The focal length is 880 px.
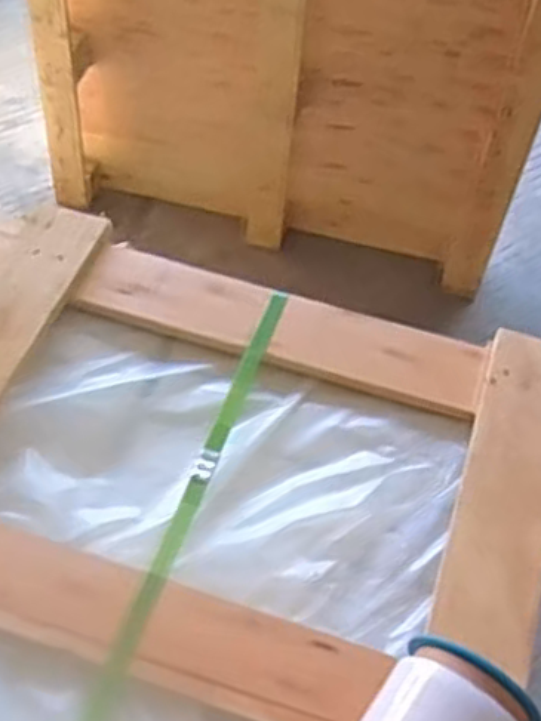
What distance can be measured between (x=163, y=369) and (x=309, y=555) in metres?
0.23

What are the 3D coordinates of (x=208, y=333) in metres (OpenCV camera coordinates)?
(-0.061, -0.026, 0.851)

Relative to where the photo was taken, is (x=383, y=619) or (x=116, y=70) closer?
(x=383, y=619)

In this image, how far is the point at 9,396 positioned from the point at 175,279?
0.662 ft

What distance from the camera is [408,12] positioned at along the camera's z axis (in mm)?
1763

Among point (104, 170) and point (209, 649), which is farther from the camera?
point (104, 170)

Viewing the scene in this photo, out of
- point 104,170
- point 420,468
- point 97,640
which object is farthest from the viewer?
point 104,170

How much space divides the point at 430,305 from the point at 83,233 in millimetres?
1364

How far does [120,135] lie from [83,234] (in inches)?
52.61

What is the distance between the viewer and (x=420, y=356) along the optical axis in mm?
842

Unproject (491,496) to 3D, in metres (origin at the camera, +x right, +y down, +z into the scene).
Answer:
(0.184, 0.114, 0.733)

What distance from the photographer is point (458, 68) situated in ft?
5.87

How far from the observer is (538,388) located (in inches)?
32.05

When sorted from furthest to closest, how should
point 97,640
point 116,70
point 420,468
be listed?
point 116,70 > point 420,468 > point 97,640

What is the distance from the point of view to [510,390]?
0.81 meters

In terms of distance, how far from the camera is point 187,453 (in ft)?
2.58

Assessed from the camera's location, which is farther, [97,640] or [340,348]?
[340,348]

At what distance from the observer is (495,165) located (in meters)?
1.88

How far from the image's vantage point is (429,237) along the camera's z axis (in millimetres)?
2069

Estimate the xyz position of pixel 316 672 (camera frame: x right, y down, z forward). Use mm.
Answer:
(34, 234, 650)

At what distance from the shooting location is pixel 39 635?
2.156 feet

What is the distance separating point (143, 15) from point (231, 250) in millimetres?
550

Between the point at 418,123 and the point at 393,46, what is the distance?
0.18 meters
